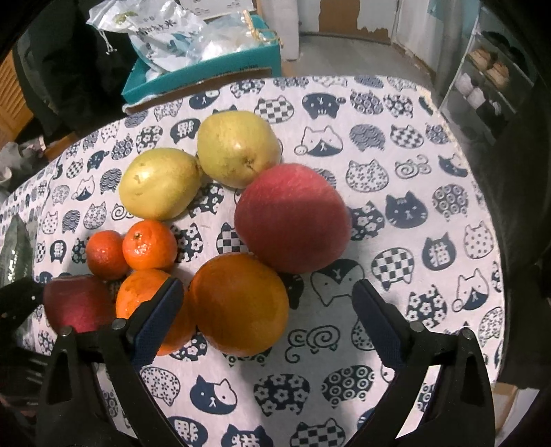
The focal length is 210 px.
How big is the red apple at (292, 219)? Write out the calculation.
Physical size: about 6.7 cm
Endpoints: (254, 181), (334, 260)
Apparent size = sqrt((334 - 254)^2 + (260 - 181)^2) = 112 px
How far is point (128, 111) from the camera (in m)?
0.37
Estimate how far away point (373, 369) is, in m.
0.12
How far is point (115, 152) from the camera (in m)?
0.22
